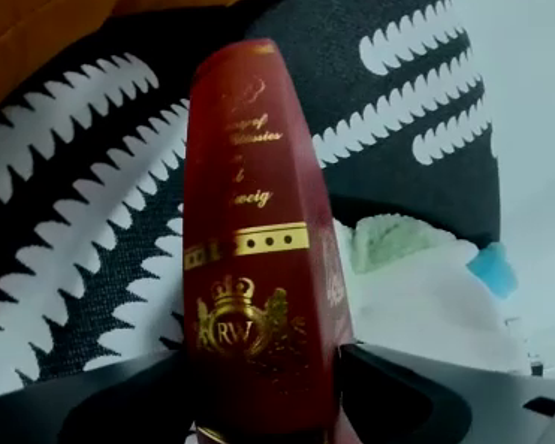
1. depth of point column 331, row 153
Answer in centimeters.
In this image, the depth of point column 331, row 153 is roughly 28.5cm.
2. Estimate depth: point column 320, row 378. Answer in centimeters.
Point column 320, row 378 appears at a camera distance of 7.8cm.
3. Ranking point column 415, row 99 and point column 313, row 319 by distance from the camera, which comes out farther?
For point column 415, row 99 versus point column 313, row 319, the deeper object is point column 415, row 99.
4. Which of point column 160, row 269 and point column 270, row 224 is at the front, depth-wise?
Of the two, point column 160, row 269 and point column 270, row 224, the one nearest the camera is point column 270, row 224.
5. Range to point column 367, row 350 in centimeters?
Relative to the camera, point column 367, row 350 sits at a depth of 8.9cm.
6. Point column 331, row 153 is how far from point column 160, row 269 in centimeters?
Measured in 3D, the distance from point column 160, row 269 to point column 331, row 153 is 24.2cm.
